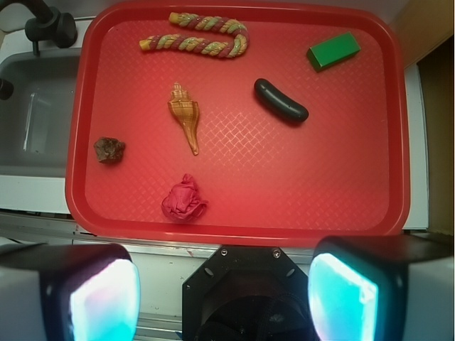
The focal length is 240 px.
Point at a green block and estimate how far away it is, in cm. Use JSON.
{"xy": [333, 52], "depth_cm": 28.9}
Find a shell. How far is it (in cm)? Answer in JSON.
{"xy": [185, 116], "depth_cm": 27.6}
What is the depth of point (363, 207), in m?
0.284
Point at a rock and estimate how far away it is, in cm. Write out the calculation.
Location: (110, 149)
Endpoints: (94, 150), (124, 150)
Apparent size = 124 − 94 = 30 px
Actual size ≈ 3.5 cm
Distance = focal length × actual size / apparent size = 240 × 3.5 / 30 = 28.0 cm
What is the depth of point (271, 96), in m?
0.284
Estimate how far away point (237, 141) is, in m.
0.296
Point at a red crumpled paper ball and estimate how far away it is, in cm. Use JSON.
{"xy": [183, 199], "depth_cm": 24.9}
